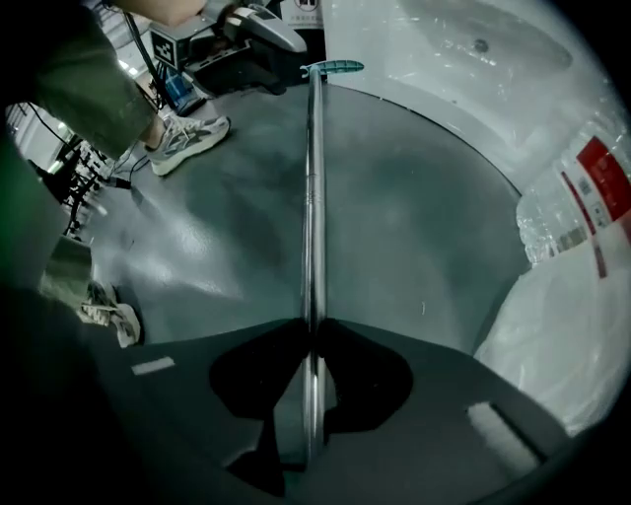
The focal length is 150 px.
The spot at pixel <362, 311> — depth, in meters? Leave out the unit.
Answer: 0.150
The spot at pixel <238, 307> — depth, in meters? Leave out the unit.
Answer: 0.156
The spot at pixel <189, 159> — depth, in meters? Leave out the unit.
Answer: 0.293
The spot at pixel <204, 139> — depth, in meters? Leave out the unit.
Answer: 0.280
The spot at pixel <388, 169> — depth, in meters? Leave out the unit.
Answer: 0.226
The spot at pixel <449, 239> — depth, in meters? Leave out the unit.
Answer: 0.169
